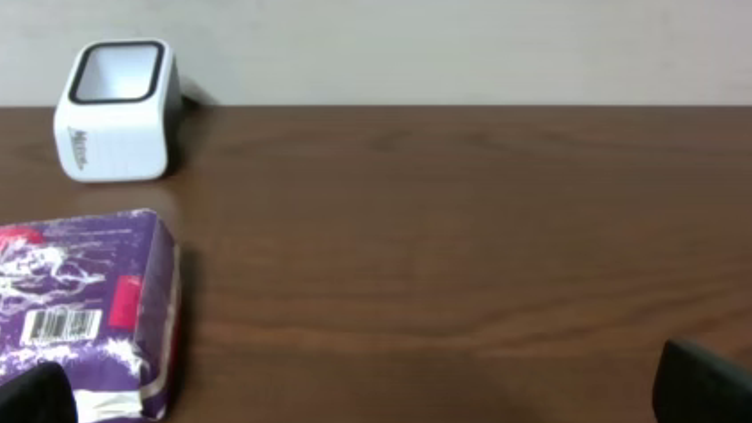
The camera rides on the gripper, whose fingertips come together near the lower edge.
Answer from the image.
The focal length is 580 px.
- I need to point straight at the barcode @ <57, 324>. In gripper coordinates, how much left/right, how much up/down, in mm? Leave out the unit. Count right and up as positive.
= [-132, -88]
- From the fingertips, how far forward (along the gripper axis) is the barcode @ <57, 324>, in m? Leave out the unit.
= 0.137
